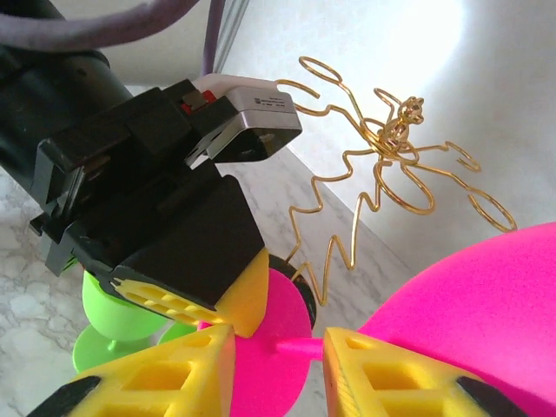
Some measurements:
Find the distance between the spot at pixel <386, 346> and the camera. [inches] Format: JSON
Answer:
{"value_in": 3.0}
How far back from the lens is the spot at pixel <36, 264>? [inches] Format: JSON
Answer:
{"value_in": 15.2}
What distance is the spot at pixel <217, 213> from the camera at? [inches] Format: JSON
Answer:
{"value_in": 5.4}
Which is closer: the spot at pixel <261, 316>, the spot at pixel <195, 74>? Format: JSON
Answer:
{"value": "spot at pixel <261, 316>"}
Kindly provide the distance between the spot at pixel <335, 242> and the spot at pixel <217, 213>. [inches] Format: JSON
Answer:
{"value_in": 21.8}
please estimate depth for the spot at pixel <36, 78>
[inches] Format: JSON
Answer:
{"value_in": 4.5}
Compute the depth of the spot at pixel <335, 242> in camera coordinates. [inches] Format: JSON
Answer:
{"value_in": 26.4}
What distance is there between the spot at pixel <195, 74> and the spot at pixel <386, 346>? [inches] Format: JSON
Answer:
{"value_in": 38.9}
